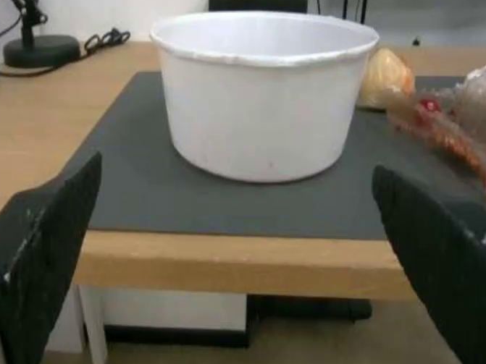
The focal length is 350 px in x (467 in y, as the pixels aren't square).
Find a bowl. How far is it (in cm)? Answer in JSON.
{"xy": [263, 95], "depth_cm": 28.0}
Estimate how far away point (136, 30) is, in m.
0.858
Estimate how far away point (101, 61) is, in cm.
69.8
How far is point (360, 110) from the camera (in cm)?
47.3
